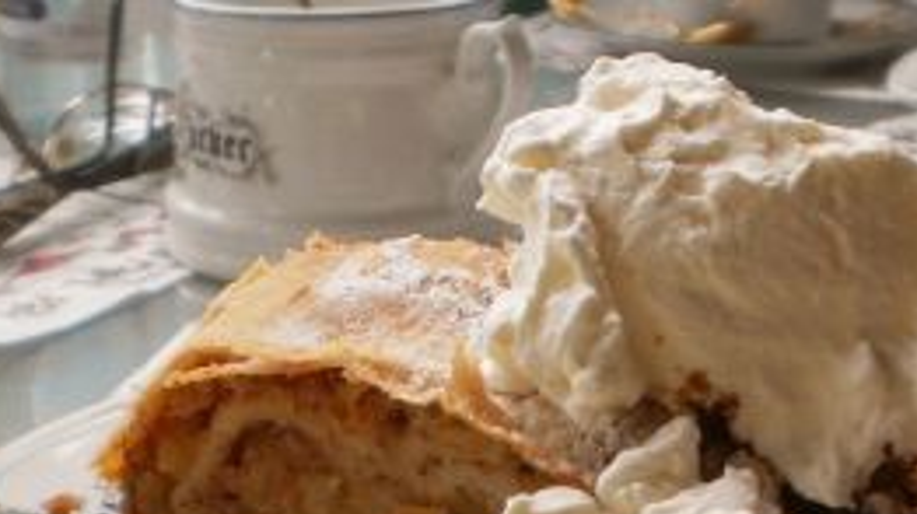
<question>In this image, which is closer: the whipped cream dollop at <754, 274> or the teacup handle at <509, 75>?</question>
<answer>The whipped cream dollop</answer>
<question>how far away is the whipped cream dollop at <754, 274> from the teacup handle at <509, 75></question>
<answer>About 0.212 m</answer>
